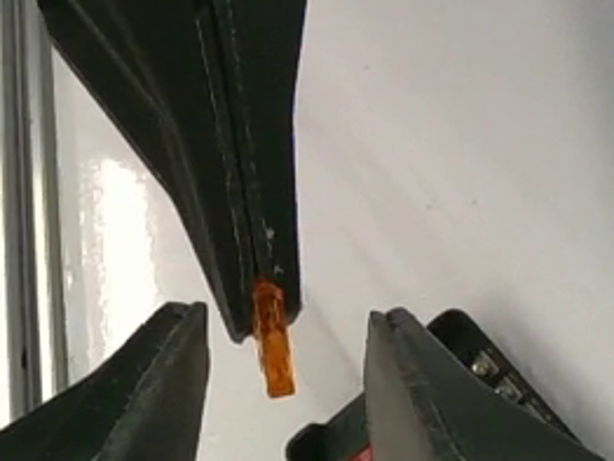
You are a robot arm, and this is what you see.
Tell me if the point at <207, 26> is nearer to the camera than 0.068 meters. no
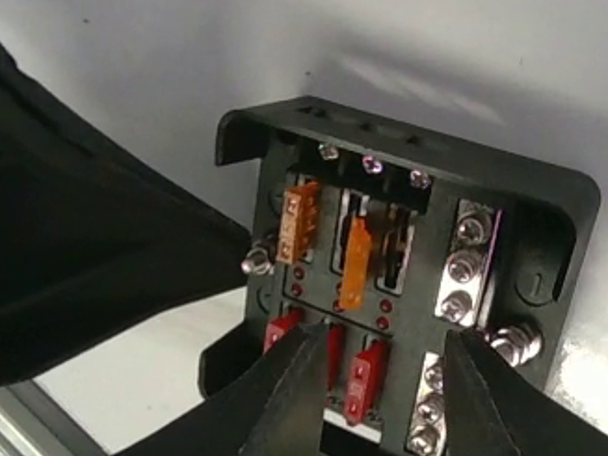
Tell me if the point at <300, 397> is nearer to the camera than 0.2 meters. yes
